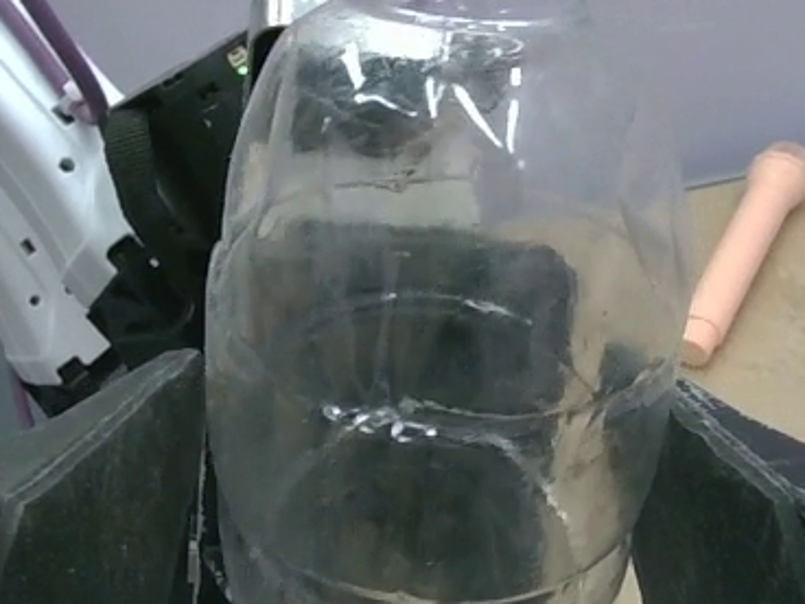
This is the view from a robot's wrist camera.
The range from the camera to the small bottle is 3.4 inches.
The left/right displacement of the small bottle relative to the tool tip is 0.2 inches to the right.
